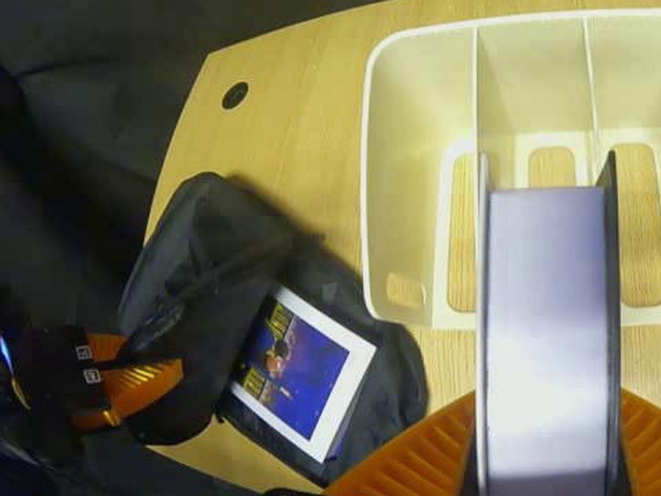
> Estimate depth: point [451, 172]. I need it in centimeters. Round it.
45
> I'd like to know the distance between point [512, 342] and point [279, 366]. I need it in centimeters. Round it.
40
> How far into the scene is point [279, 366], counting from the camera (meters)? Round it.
0.47
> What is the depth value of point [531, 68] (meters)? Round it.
0.31
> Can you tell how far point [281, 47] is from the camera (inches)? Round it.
28
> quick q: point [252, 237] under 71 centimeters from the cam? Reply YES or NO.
YES.
